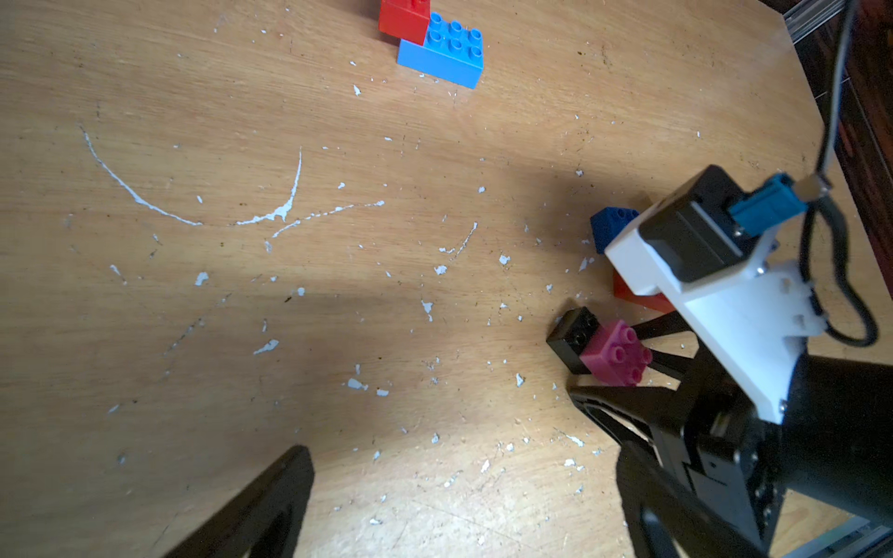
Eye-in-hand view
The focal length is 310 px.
Which side of the frame should the arm head for if it wants to touch the lego at <615, 357>: right or left?
Answer:
right
Which would survive longer if the image were gradually cropped from the left: the lego at <615, 357> or the blue brick at <448, 56>?
Answer:
the lego
